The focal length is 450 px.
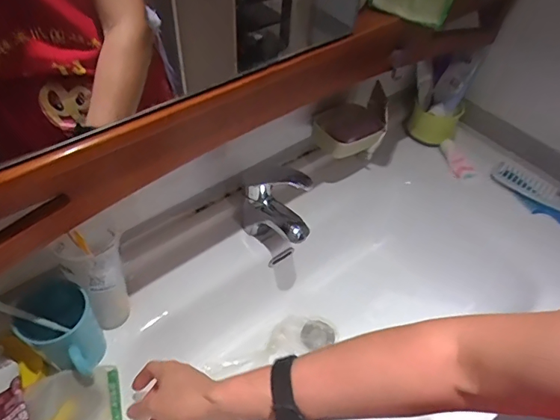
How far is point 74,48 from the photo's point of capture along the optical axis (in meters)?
0.724

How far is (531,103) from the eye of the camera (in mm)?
970

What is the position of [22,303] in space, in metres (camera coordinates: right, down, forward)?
(-0.299, 0.109, 0.526)

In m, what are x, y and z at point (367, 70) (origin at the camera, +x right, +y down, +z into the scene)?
(0.135, -0.216, 0.703)

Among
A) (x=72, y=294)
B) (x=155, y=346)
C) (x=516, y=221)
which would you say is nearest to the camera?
(x=72, y=294)

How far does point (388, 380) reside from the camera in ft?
1.226

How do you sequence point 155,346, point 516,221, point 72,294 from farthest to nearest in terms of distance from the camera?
point 516,221 → point 155,346 → point 72,294

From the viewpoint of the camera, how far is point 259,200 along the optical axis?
707 millimetres

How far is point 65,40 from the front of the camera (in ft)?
2.345

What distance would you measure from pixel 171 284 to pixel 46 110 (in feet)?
1.210

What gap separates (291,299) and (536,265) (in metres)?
0.435

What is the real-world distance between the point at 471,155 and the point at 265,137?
41.4cm

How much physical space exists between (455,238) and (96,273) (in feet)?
2.074

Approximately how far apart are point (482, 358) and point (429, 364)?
0.043 m

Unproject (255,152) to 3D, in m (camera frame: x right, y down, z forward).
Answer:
(-0.046, -0.106, 0.841)

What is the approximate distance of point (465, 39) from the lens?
2.405 feet

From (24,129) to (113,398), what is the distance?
517 millimetres

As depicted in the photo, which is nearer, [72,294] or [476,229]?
[72,294]

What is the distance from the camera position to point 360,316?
832mm

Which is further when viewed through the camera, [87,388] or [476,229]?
[476,229]

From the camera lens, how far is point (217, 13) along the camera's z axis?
181.9cm

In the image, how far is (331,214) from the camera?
0.872 meters

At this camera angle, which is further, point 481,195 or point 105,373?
point 481,195
